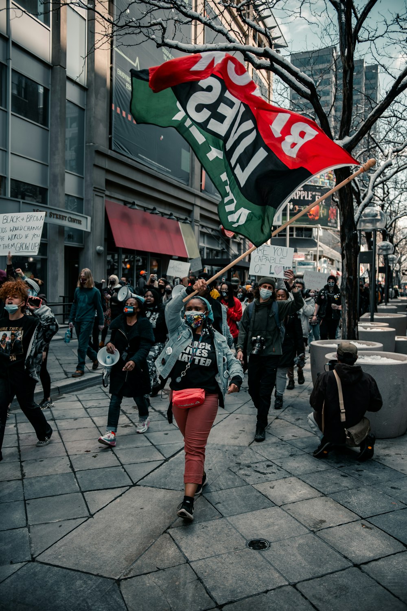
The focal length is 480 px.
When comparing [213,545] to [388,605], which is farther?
[213,545]

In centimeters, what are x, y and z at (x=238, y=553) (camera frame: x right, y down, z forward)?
(23, 163, 313)

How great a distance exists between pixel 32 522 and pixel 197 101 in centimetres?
409

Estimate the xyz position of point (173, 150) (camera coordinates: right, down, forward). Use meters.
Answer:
(-1.59, -8.21, 25.30)

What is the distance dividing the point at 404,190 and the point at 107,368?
17.1 m

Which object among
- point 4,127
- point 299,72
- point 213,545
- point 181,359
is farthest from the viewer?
point 4,127

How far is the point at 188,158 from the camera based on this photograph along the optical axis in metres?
27.6

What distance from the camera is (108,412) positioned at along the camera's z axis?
18.0 ft

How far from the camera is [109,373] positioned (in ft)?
19.5

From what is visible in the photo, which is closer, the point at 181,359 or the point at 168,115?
the point at 181,359

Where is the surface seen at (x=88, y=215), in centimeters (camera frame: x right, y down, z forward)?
(-454, -353, 1872)

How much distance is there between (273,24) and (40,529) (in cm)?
3233

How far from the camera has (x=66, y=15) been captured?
17172 mm

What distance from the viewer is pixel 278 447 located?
5.27 metres

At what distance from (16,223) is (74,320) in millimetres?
2047

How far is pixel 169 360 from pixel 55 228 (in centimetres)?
1420

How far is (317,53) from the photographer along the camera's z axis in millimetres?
13219

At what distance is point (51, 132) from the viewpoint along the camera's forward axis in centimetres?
1698

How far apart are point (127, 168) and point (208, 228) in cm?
1044

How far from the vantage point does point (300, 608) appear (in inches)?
102

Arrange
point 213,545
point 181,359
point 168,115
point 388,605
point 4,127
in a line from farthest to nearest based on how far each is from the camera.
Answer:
1. point 4,127
2. point 168,115
3. point 181,359
4. point 213,545
5. point 388,605

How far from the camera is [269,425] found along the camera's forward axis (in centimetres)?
613

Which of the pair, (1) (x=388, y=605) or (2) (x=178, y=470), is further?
(2) (x=178, y=470)
